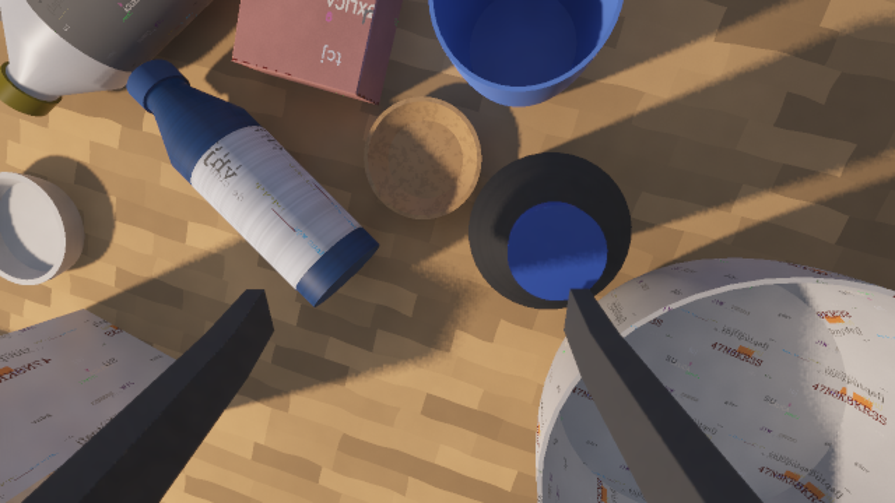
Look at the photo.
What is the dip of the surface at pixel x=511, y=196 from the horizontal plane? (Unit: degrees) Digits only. 55
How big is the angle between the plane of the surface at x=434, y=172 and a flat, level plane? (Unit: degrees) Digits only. 0
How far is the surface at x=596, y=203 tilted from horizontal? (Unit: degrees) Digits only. 55
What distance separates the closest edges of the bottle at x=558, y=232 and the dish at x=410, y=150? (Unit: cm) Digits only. 0.8
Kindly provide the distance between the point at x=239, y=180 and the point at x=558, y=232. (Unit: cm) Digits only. 18.1
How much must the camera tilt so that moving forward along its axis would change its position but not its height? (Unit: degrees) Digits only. 76
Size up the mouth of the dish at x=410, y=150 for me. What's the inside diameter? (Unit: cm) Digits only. 6.6
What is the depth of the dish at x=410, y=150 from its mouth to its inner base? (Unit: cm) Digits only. 1.0
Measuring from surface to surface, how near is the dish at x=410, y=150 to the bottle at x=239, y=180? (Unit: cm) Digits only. 1.9
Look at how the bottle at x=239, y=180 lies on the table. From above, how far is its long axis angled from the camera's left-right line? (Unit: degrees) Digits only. 45
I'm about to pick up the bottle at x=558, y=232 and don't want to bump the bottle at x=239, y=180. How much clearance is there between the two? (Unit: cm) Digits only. 6.4
